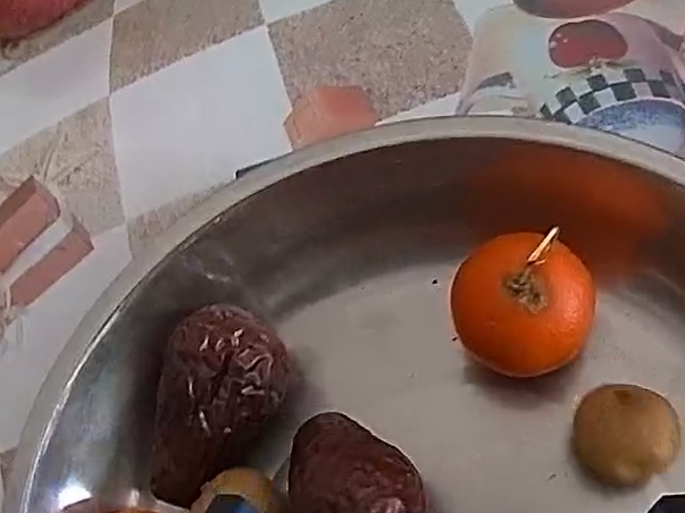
The width of the small round tan fruit located at 623,436 is 25mm.
The depth at the small round tan fruit located at 623,436 is 156mm.
Straight-line distance, the small round tan fruit located at 623,436 to the dark fruit located at 351,487: 62mm.
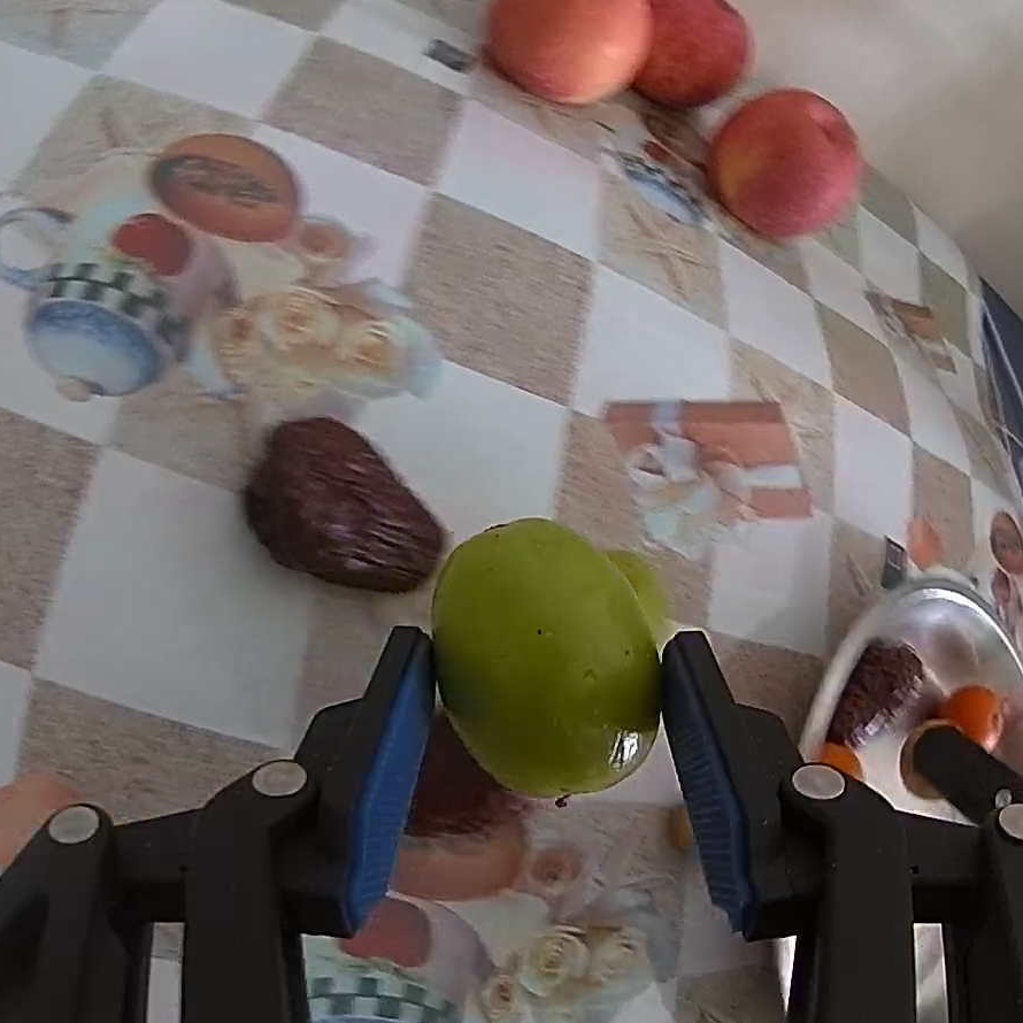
The width of the green fruit located at 550,664 is 36mm.
The depth at the orange fruit located at 977,712 is 266mm.
Straight-line distance, the orange fruit located at 977,712 to the dark brown wrinkled fruit located at 327,504: 294mm.
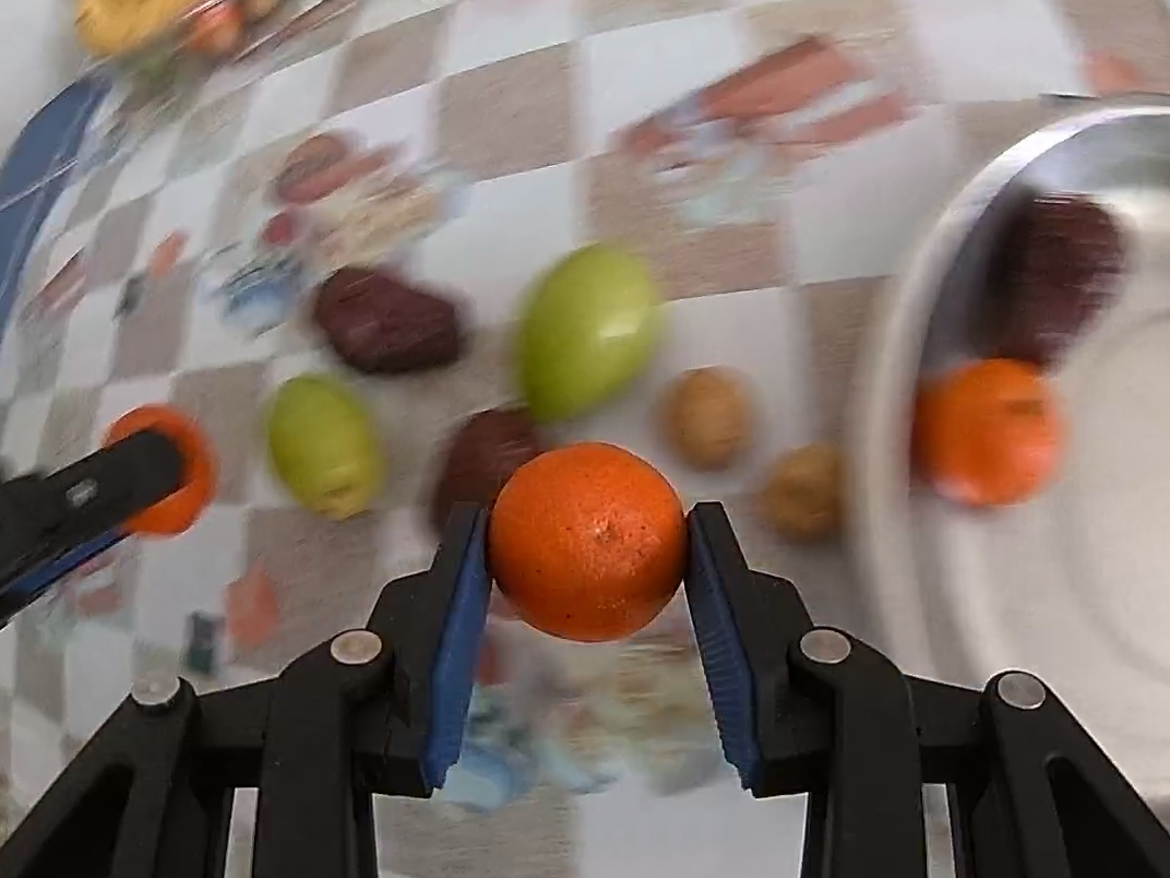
The width of the big green fruit located at 593,316 is 42mm.
The depth at the steel bowl located at 1120,592 is 126mm.
Straight-line distance, the big green fruit located at 593,316 to the steel bowl located at 1120,592: 164mm.
